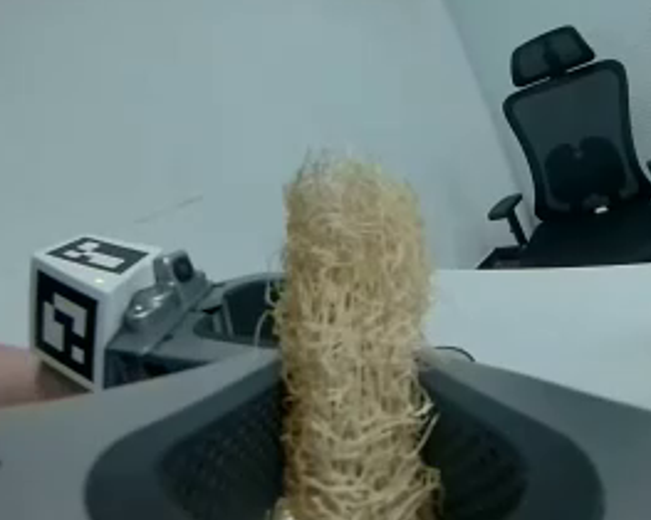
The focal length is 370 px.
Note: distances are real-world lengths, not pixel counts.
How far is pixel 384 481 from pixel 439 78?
2366mm

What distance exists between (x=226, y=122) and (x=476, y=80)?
146.6 centimetres

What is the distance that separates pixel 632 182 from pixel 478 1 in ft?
4.28

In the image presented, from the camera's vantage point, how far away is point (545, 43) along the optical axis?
1.21 m

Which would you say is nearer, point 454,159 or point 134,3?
point 134,3

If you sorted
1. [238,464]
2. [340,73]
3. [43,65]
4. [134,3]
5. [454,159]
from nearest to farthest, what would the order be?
[238,464]
[43,65]
[134,3]
[340,73]
[454,159]

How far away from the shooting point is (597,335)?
318mm

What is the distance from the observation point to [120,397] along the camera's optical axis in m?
0.08

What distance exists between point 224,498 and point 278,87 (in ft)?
5.54

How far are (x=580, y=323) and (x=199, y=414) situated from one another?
0.40 meters

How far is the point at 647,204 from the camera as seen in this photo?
3.651 ft

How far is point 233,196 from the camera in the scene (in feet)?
4.78

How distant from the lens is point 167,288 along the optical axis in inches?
9.21

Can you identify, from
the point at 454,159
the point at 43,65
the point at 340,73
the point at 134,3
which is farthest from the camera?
the point at 454,159

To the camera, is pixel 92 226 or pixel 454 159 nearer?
pixel 92 226

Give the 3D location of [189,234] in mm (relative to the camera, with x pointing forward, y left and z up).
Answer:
(1376, 509, 86)

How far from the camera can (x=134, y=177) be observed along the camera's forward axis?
50.05 inches

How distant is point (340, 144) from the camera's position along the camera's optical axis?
170.9cm

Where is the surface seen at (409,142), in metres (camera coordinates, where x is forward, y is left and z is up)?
(1.934, -0.460, 0.635)

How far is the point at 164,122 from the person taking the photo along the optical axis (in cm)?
131.4

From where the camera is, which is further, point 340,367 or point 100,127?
point 100,127

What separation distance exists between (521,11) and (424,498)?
7.175 feet

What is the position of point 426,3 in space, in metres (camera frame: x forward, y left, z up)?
(1.848, -0.604, 1.526)
